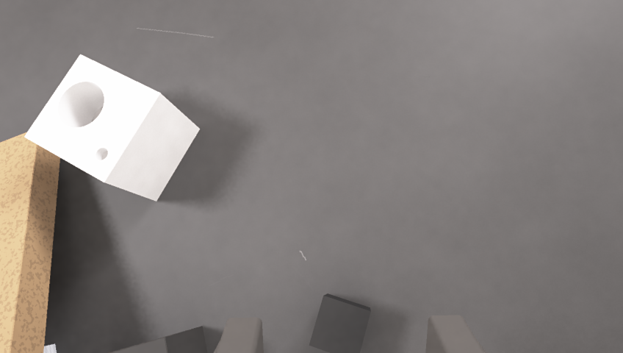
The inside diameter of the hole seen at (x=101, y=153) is 0.9 cm.
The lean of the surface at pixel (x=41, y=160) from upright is 0°.
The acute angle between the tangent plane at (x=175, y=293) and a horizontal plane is 0°.
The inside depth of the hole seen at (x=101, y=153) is 0.6 cm.
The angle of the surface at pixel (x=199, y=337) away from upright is 0°.
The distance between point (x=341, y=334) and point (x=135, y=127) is 19.0 cm.
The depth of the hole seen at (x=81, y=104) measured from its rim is 3.5 cm.
